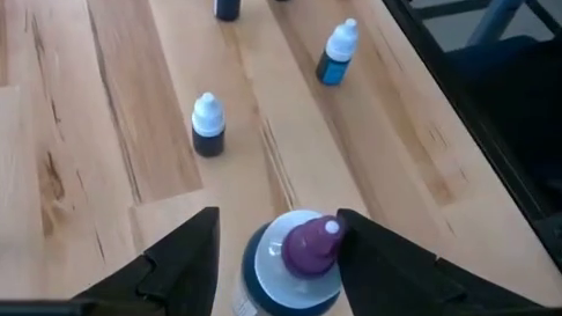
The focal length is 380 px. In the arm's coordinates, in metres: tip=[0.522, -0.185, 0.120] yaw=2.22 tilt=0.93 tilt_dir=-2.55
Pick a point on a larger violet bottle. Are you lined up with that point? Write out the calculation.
Larger violet bottle: at (285, 276)
Where the gripper would land if lowered vertically: (284, 230)
Error right in the picture ≈ 0.001 m
Error up in the picture ≈ -0.012 m
Picture right, in the arm's axes = (cos(yaw), sin(yaw)) = (cos(2.22), sin(2.22)) = (-0.605, 0.797)
Picture up, in the arm's axes = (-sin(yaw), cos(yaw)) = (-0.797, -0.605)
Move = error right × picture right + error up × picture up = 0.001 × (-0.605, 0.797) + (-0.012) × (-0.797, -0.605) = (0.009, 0.008) m
New position = tip + move = (0.522, -0.185) + (0.009, 0.008) = (0.531, -0.177) m
Distance to move = √(0.009² + 0.008²) = 0.012 m
Lined up (within 0.02 m)? 0.012 < 0.02, so yes
